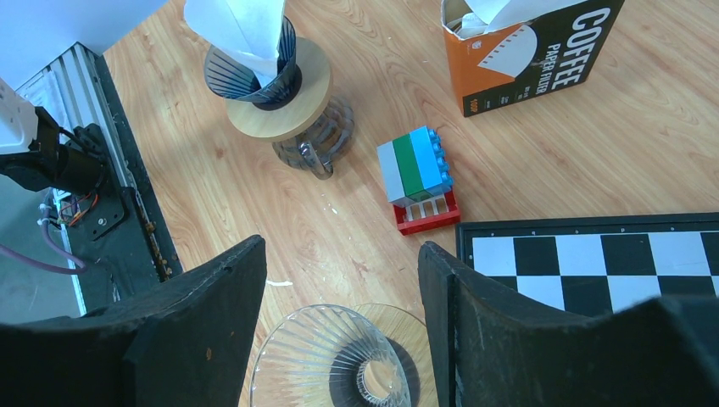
**Question:** need to line the fingers up with the checkerboard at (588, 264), which way, left or right?
(a) right
(b) left
**Answer:** a

**Question:** How far is the checkerboard from where the picture was taken?
(a) 31.2cm
(b) 15.9cm
(c) 8.1cm
**Answer:** a

